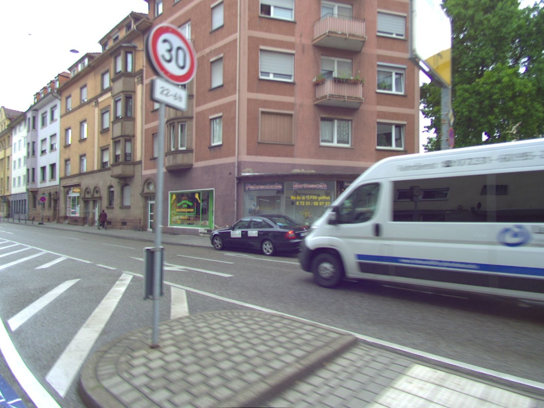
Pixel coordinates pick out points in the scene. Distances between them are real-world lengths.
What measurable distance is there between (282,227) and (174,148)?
40.0ft

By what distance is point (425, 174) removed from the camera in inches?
216

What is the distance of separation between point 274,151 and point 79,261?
10.8 metres

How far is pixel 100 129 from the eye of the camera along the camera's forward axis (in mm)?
29283

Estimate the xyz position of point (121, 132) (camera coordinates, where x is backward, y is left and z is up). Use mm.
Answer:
(-24847, 11296, 5206)

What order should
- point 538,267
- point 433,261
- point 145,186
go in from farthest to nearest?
point 145,186 > point 433,261 > point 538,267

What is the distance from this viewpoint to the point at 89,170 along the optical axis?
30.7 m

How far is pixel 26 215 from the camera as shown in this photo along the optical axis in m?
45.6

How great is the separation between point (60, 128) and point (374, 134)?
111 feet

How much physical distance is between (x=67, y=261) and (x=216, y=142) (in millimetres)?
10836

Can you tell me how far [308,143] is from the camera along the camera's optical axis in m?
18.5

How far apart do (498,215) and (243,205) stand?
42.7ft

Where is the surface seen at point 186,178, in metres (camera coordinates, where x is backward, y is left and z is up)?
(-20.45, 5.24, 1.53)

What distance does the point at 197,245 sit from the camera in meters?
16.4

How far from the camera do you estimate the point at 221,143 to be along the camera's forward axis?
18.6 meters

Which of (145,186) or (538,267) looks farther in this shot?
(145,186)

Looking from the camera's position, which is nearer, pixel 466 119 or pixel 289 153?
pixel 289 153

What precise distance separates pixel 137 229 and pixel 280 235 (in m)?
16.1

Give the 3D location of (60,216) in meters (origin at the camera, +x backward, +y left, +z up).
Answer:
(-35.67, 22.98, -1.27)

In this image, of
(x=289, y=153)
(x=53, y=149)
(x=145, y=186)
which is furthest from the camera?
(x=53, y=149)

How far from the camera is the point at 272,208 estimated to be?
17319mm

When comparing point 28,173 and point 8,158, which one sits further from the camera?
point 8,158

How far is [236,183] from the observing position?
17.5 m
